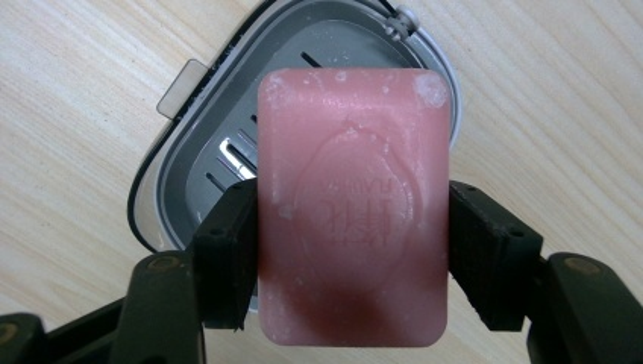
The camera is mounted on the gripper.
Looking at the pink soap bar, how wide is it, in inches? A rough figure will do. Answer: 2
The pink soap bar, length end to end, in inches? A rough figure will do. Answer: 3
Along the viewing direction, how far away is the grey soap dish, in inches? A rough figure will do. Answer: 6
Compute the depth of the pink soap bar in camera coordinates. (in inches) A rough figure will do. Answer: 3
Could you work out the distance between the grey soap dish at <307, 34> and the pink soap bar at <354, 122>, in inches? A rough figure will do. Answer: 3
